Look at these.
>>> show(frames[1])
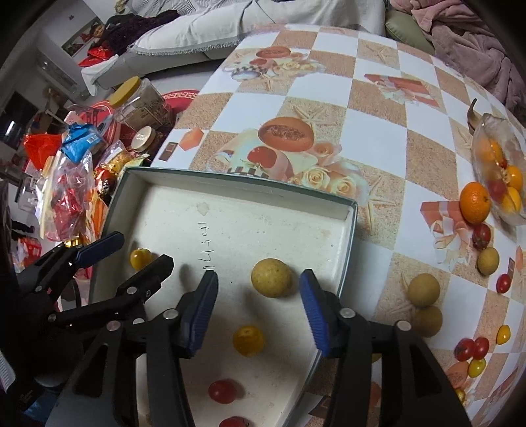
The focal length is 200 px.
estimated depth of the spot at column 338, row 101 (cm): 16.9
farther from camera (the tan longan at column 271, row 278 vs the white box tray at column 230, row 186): white box tray
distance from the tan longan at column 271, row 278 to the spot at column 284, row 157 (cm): 10.3
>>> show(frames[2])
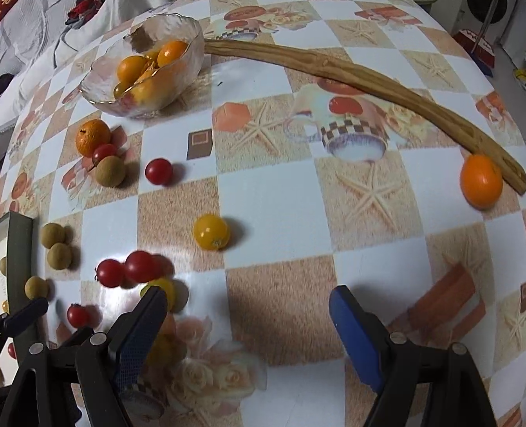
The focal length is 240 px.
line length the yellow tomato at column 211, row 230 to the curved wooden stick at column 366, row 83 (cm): 16.2
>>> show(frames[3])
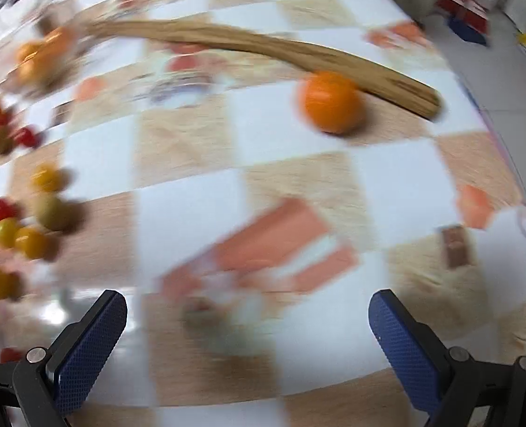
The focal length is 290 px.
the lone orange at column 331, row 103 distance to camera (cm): 15.2
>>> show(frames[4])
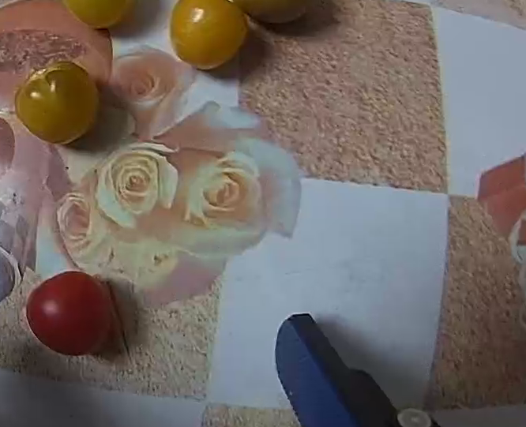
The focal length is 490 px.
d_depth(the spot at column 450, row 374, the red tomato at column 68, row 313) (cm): 2.9
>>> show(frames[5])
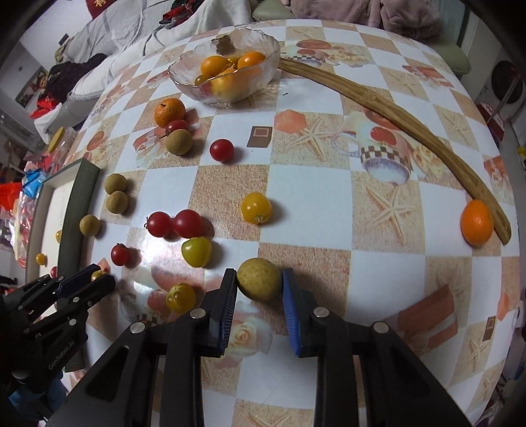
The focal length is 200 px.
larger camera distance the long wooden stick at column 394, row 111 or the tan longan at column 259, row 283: long wooden stick
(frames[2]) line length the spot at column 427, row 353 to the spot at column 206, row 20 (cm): 37.3
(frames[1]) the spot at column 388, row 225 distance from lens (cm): 13.2
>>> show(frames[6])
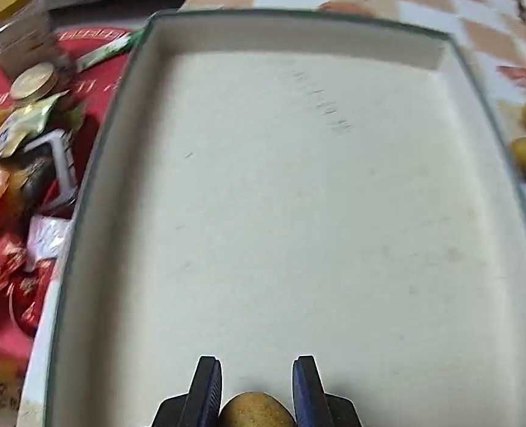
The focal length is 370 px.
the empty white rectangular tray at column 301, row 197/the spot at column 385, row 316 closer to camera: spot at column 385, row 316
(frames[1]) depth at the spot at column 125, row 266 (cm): 17.6
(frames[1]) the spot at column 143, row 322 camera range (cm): 7.5
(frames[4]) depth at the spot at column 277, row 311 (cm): 13.0
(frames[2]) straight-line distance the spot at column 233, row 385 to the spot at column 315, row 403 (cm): 5.3
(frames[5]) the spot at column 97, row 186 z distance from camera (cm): 20.5
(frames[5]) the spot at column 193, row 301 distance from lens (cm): 12.9
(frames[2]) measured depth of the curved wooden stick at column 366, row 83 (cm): 15.9
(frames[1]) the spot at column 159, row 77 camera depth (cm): 127.7
